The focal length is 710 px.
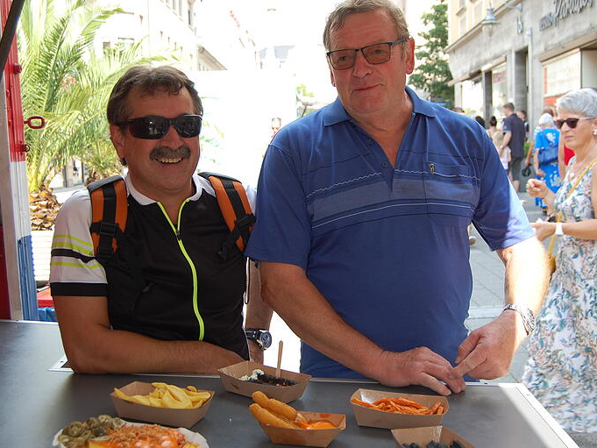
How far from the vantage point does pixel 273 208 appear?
2490mm

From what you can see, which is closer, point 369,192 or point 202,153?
point 369,192

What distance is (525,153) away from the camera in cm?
1943

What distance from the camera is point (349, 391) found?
2.23 m

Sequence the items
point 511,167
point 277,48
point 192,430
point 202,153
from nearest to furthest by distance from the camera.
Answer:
1. point 192,430
2. point 202,153
3. point 511,167
4. point 277,48

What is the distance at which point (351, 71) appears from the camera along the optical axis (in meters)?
2.56

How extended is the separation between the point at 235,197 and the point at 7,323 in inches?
53.1

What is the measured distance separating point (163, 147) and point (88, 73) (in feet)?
26.2

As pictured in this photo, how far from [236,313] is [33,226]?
698 cm

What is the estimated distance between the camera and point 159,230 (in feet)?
8.58

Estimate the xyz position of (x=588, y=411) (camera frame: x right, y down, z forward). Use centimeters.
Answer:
(177, 114, 428)

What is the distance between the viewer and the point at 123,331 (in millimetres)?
2456

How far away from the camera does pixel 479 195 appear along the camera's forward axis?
267 centimetres

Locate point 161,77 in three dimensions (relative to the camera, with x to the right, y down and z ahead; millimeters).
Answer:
(-509, -545, 2642)

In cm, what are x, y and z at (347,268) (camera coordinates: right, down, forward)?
(17, 16, 248)

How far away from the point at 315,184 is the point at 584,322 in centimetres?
258

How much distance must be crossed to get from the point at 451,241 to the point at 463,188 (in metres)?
0.22

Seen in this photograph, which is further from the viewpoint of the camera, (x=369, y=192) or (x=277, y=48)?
(x=277, y=48)

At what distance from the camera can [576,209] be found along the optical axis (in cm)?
442

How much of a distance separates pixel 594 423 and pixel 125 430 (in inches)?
132

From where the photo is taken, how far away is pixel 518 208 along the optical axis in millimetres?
2724

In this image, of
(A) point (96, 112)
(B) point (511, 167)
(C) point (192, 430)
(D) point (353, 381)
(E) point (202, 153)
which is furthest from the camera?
(B) point (511, 167)

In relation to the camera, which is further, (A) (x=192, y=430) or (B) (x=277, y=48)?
(B) (x=277, y=48)
